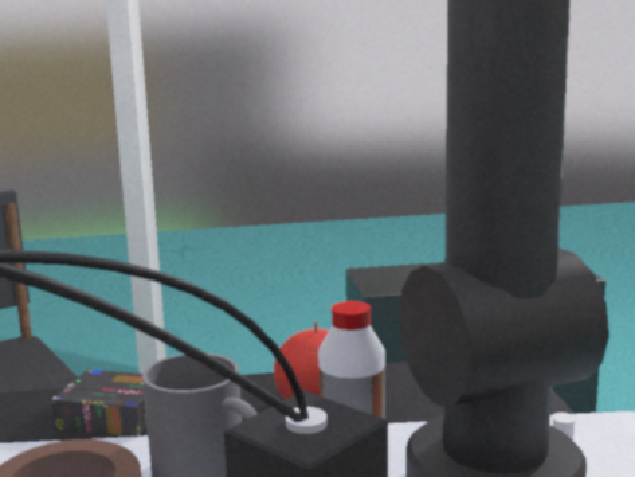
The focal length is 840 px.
How much further away from here is the box at <102, 403> than the spot at <434, 379> in meters? Answer: 0.129 meters farther.
Looking at this photo, what's the depth of the bottle at <352, 360> in meters? Answer: Estimated at 0.636 meters.
Check which of the spot at <396, 274> and the mug at <189, 425> is farther from the camera. Answer: The spot at <396, 274> sits farther back.
please estimate depth for the spot at <447, 418>
[meters] Answer: 0.587 meters.
Depth-wise, which is further back, the spot at <22, 374> or the spot at <454, 367>? Answer: I think the spot at <22, 374>.
distance the spot at <459, 152> and the mug at <189, 425>
[meters] Answer: Approximately 0.264 meters.
